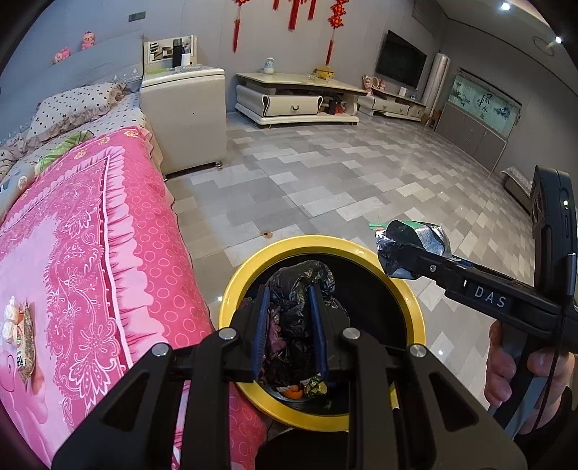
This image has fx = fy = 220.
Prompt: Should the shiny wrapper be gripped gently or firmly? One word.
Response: Gently

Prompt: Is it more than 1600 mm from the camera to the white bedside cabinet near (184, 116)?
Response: No.

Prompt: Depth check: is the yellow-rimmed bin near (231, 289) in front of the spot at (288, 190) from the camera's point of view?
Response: Yes.

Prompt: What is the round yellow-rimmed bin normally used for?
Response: It is normally used for holding trash.

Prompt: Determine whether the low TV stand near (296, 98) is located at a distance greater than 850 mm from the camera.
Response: Yes.

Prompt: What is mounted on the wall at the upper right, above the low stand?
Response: It is a flat-screen television.

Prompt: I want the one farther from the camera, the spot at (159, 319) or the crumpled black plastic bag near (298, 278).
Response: spot at (159, 319)

